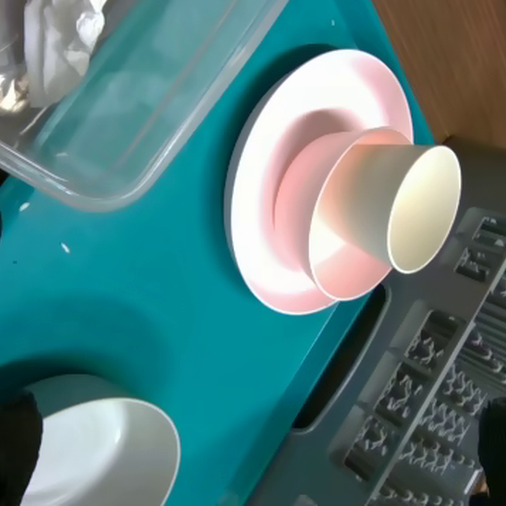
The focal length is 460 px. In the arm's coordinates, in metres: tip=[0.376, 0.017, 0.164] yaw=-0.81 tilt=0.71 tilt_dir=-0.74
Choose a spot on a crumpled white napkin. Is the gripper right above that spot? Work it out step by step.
Crumpled white napkin: pixel (63, 37)
Spot straight below the gripper: (21, 210)
Offset right in the picture ≈ 0.018 m
Offset up in the picture ≈ 0.073 m
Picture right, in the arm's axes = (cos(yaw), sin(yaw)) = (cos(-0.81), sin(-0.81)) = (0.689, -0.724)
Picture up, in the arm's axes = (-sin(yaw), cos(yaw)) = (0.724, 0.689)
Move = offset right · picture right + offset up · picture up = 0.018 · (0.689, -0.724) + 0.073 · (0.724, 0.689) = (0.065, 0.037) m
New position = tip + move = (0.376, 0.017) + (0.065, 0.037) = (0.441, 0.054) m
Length of the move = √(0.065² + 0.037²) = 0.075 m
Lined up (within 0.02 m)? 0.075 ≥ 0.02, so no
